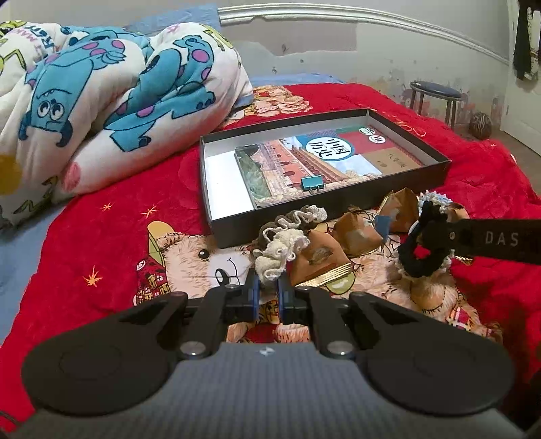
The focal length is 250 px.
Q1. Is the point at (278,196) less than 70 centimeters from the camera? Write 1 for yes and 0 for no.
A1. 1

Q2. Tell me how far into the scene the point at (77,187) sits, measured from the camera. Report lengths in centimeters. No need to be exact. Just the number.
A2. 36

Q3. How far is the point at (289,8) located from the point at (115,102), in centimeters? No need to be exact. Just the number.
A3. 105

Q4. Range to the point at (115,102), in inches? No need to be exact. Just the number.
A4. 15

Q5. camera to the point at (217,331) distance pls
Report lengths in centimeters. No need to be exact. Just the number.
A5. 7

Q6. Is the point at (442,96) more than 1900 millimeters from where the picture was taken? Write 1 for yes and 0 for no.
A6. 0

